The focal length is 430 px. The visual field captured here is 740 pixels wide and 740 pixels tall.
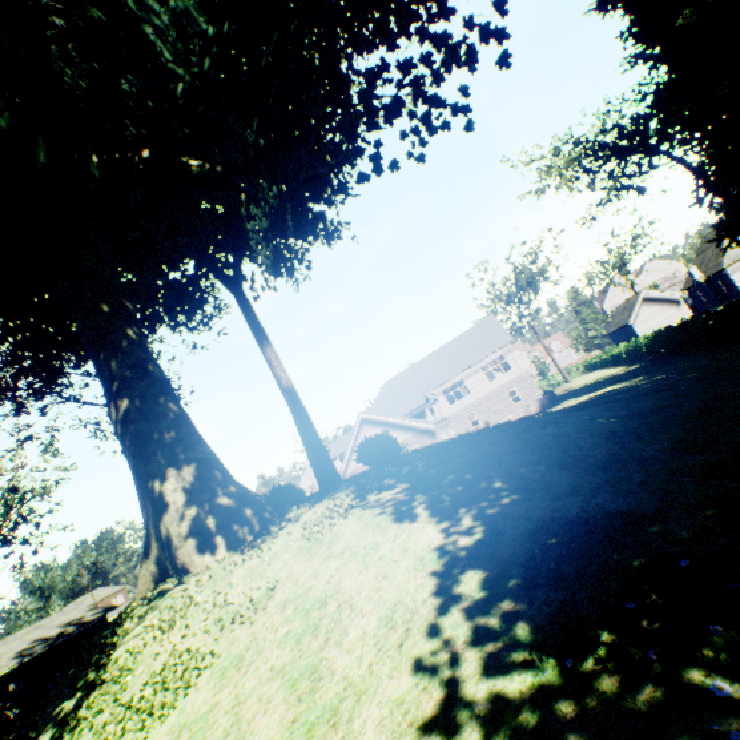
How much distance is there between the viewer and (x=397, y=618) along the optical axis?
5247 millimetres

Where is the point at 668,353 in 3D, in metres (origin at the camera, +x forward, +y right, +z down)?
(32.52, 22.57, -1.16)

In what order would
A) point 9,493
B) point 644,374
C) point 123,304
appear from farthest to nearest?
point 9,493, point 644,374, point 123,304

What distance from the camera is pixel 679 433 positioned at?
727 cm

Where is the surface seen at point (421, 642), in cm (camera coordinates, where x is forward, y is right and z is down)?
(452, 56, 299)

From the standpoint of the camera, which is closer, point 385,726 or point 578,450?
point 385,726

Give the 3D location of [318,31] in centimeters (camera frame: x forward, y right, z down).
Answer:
(999, -116, -759)

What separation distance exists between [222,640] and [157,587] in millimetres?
5302

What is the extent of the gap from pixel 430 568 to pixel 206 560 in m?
7.04

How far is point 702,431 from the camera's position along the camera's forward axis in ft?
22.7

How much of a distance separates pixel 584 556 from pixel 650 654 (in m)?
1.79

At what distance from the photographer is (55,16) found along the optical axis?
889 cm

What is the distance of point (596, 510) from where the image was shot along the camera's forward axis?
5.66 metres

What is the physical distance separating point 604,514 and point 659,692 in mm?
2945

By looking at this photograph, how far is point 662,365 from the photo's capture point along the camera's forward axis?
28.9m

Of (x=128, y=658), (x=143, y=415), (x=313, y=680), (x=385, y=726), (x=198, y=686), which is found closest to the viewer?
(x=385, y=726)

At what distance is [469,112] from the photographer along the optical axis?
13.3m

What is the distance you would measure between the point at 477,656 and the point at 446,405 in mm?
44268

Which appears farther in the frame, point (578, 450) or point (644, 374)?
point (644, 374)

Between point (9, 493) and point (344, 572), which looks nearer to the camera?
point (344, 572)

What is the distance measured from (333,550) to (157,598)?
592 centimetres

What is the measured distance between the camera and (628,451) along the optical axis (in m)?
7.22

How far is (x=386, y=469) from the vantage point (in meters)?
12.8
